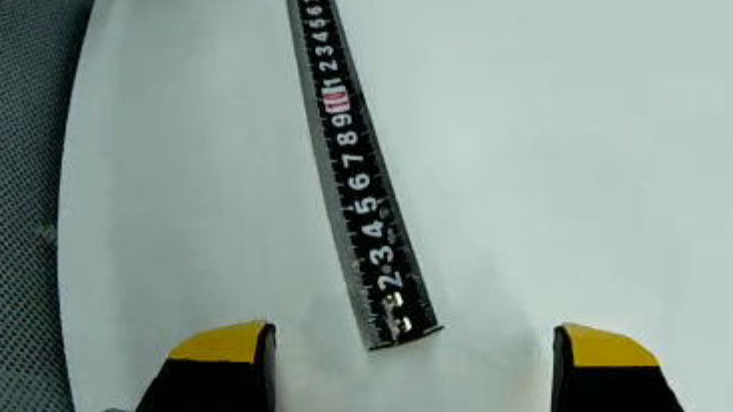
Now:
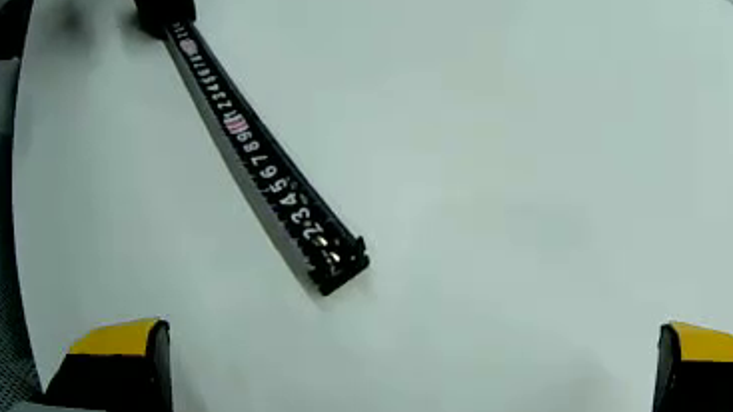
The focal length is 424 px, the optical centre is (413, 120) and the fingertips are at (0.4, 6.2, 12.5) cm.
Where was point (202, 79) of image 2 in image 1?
[310, 20]
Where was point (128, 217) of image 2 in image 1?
[191, 164]
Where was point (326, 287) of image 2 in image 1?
[383, 342]
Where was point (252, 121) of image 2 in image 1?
[356, 102]
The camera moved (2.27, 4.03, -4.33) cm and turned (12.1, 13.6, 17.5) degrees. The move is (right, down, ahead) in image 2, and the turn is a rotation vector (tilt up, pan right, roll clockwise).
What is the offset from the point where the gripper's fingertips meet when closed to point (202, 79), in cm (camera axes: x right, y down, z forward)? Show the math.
In image 1: (310, 20)
Lens distortion: noticeable, but triangulation still works here
Corrected for the turn = (310, 20) rotated by (-12.1, -13.6, -17.5) degrees = (185, 159)
Parallax in y = 159 - 79 = 80 px
Pixels from centre = 159 - 120 = 39 px
Depth = (focal length * move down - pixels from centre * move ahead) / parallax = (424 * 4.03 - 39 * (-4.33)) / 80 = (1708.72 - (-168.87)) / 80 = 1877.59 / 80 = 23.5 cm
Right of the camera ≈ -12.9 cm
Down from the camera ≈ -2.5 cm
Offset = (right, down, depth) - fingertips = (-12.9, -2.5, 23.5) - (0.4, 6.2, 12.5) = (-13.3, -8.7, 11.0) cm
Would the fingertips close on that exact spot? no
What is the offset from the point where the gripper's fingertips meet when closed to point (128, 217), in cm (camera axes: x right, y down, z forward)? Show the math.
In image 1: (191, 164)
Lens distortion: noticeable, but triangulation still works here
Corrected for the turn = (191, 164) rotated by (-12.1, -13.6, -17.5) degrees = (67, 375)
Parallax in y = 375 - 217 = 158 px
Pixels from centre = 375 - 120 = 255 px
Depth = (focal length * move down - pixels from centre * move ahead) / parallax = (424 * 4.03 - 255 * (-4.33)) / 158 = (1708.72 - (-1104.15)) / 158 = 2812.87 / 158 = 17.8 cm
Right of the camera ≈ -14.6 cm
Down from the camera ≈ 5.0 cm
Offset = (right, down, depth) - fingertips = (-14.6, 5.0, 17.8) - (0.4, 6.2, 12.5) = (-15.0, -1.2, 5.3) cm
Would the fingertips close on that exact spot? no
